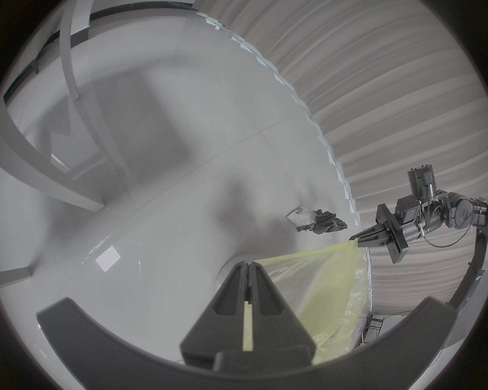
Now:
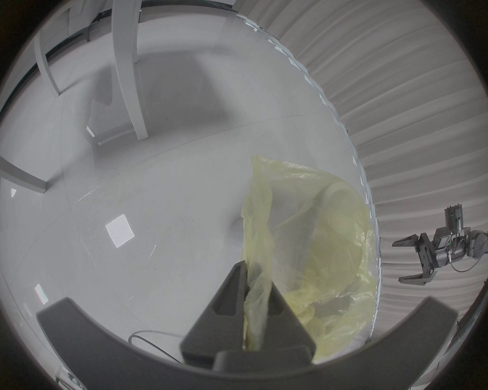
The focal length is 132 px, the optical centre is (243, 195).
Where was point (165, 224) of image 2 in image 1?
[152, 293]
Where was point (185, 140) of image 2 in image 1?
[145, 200]
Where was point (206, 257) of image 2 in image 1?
[198, 309]
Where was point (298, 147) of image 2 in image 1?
[273, 167]
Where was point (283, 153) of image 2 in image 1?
[257, 181]
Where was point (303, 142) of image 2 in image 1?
[278, 159]
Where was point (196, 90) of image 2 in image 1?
[148, 124]
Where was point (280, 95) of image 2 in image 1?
[249, 106]
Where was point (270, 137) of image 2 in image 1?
[241, 166]
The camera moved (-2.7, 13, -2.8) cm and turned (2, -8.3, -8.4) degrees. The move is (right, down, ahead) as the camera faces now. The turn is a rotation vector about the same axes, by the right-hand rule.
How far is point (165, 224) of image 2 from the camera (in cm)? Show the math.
Match in image 1: (152, 293)
Lens distortion: too large to triangulate
Depth by eye ≈ 25.8 cm
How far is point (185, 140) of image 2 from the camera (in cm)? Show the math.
Match in image 1: (145, 200)
Lens distortion: too large to triangulate
Depth by eye ≈ 30.6 cm
